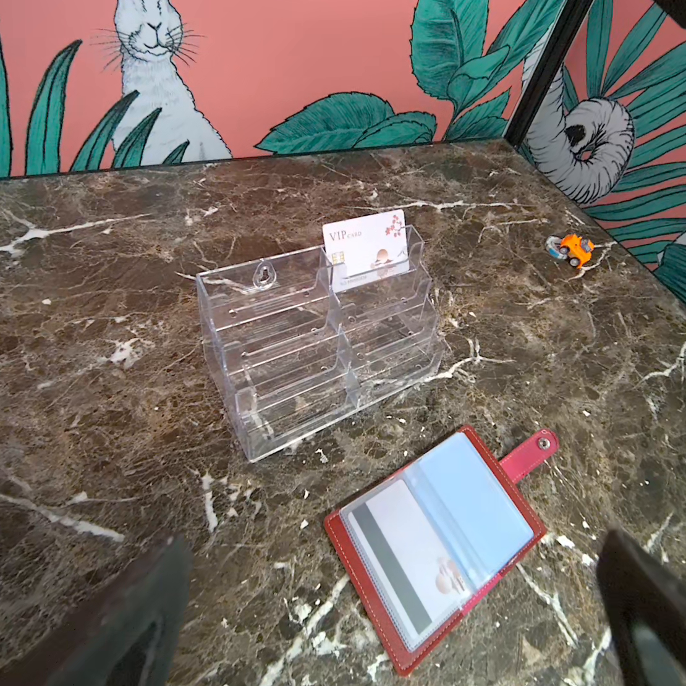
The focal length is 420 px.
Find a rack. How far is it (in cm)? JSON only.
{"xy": [263, 317], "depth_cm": 32.7}
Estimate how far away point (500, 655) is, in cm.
29.1
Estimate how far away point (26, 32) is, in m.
0.392
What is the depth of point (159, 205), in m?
0.465
